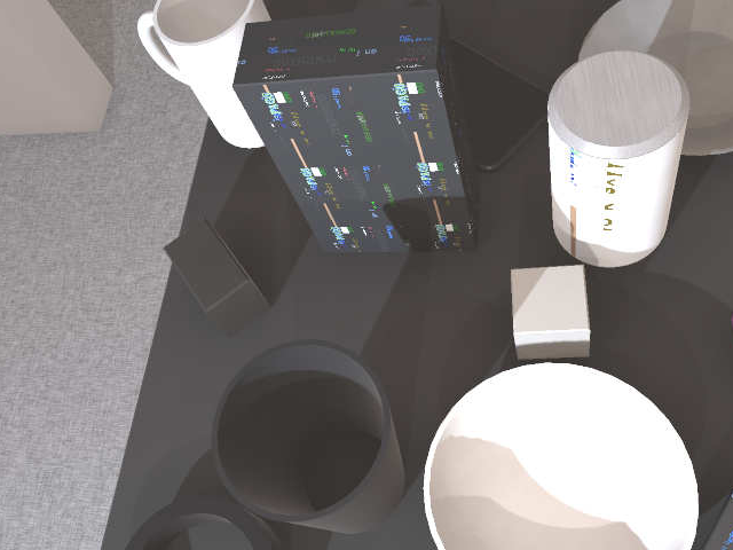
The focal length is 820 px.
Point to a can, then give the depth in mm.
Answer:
(615,155), 392 mm

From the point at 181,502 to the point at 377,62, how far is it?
26.7cm

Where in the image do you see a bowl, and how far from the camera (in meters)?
[559, 466], 0.446 meters

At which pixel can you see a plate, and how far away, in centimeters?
[723,63], 53.7 centimeters

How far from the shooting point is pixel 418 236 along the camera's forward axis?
51.1 centimetres

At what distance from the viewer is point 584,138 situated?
39.7 centimetres

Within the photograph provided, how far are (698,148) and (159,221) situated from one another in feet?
4.622

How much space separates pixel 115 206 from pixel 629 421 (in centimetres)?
154.6

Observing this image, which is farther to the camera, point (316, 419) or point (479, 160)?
point (479, 160)

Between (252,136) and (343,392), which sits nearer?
(343,392)

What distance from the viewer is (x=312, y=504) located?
46.6cm

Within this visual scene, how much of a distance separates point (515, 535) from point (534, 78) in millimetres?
307

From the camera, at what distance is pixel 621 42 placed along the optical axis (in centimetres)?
55.5

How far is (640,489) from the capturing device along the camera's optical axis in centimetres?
42.8

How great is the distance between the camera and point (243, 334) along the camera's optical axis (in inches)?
20.90

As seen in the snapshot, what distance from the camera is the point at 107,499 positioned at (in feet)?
4.884

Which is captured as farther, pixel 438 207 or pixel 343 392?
pixel 438 207

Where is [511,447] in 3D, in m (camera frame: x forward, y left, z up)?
(0.456, -0.080, -0.095)

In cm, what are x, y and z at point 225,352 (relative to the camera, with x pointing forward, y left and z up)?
(52.8, 9.2, -5.0)

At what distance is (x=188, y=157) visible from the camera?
5.950 feet
